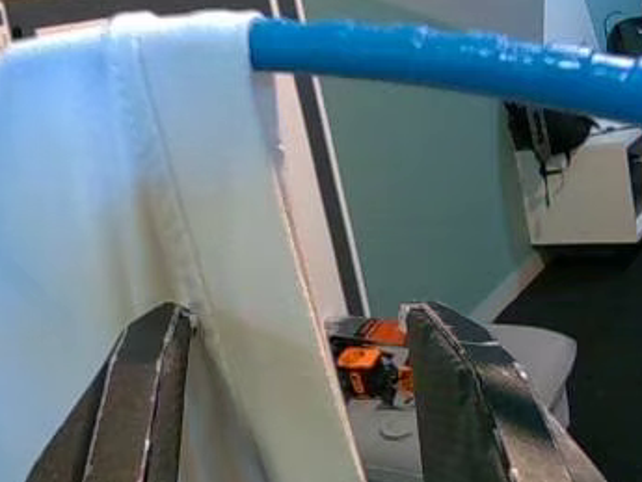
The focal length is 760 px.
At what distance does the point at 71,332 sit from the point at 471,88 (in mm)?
65

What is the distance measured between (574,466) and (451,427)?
0.61 inches

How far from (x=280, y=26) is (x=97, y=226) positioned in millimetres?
38

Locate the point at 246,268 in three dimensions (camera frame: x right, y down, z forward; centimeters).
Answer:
(-1.0, 0.4, 9.7)

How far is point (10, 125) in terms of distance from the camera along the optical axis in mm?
105

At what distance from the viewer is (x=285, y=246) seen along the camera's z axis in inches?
3.76

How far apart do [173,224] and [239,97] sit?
1.9 cm

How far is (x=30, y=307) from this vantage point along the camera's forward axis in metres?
0.109

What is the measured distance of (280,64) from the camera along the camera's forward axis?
0.088m

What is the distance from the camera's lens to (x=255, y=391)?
0.101 meters

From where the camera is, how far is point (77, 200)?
103 mm

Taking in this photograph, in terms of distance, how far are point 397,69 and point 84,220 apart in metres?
0.047

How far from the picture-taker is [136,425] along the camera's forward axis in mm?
77

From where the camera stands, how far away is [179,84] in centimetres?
9.3

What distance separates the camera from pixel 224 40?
90mm

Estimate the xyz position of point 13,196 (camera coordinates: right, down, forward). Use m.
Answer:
(-0.045, -0.007, 0.106)

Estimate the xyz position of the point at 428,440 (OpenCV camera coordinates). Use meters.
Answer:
(0.013, 0.024, 0.094)
